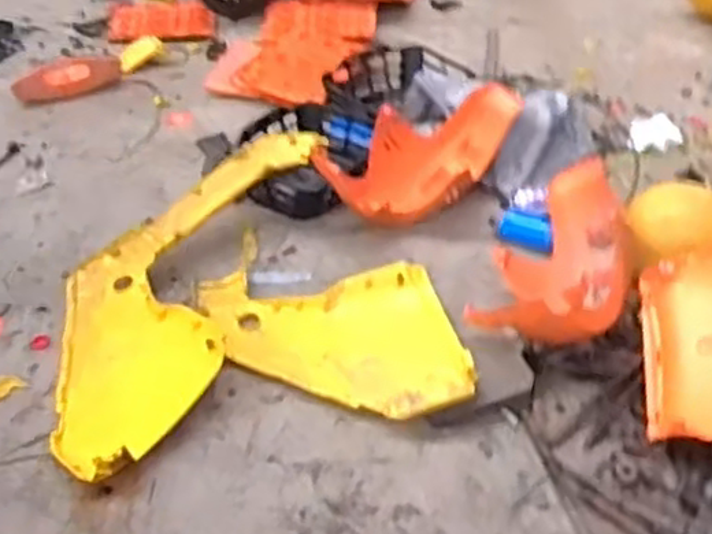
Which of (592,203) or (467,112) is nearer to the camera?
(592,203)

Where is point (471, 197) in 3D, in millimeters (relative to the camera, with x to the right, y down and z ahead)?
(238, -144, 1931)

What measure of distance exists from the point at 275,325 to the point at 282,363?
10.1 centimetres

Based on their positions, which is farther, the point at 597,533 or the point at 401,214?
the point at 401,214

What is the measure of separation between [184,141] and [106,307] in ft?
2.45

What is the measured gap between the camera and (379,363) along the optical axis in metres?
1.51

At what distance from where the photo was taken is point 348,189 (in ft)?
6.08

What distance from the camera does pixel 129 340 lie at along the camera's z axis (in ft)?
4.99

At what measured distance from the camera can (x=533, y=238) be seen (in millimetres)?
1794

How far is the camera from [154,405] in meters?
1.42

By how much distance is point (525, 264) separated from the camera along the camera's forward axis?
169.9 cm

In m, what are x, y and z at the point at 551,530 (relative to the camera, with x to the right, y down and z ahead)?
(0.273, 0.372, 1.316)

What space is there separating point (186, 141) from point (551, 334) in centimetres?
113.2

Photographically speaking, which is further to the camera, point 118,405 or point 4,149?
point 4,149

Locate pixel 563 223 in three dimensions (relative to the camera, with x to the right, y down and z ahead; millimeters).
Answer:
(387, -81, 1764)

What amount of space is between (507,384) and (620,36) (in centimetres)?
145.3

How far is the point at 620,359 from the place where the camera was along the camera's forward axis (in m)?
1.58

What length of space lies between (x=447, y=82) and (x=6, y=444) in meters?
1.19

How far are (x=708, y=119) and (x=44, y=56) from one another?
1.72 meters

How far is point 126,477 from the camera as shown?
1.36 m

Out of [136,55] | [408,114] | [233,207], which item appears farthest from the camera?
[136,55]

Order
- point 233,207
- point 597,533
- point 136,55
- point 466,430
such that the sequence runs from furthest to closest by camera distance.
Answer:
point 136,55 > point 233,207 > point 466,430 > point 597,533

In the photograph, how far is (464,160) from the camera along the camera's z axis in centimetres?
192.8
